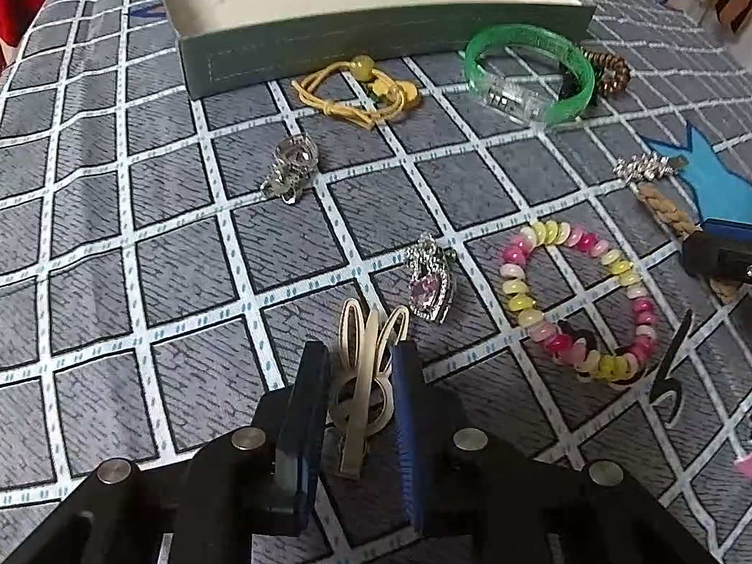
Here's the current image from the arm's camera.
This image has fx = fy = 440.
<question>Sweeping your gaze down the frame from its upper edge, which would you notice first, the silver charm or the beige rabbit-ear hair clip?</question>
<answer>the silver charm</answer>
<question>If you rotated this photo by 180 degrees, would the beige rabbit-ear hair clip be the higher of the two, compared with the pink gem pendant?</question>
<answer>yes</answer>
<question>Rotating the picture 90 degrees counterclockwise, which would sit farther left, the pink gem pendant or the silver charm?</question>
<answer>the silver charm</answer>
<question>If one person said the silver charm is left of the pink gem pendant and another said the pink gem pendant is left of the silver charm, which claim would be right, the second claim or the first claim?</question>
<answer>the first claim</answer>
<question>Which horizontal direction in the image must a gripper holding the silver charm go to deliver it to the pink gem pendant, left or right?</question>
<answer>right</answer>
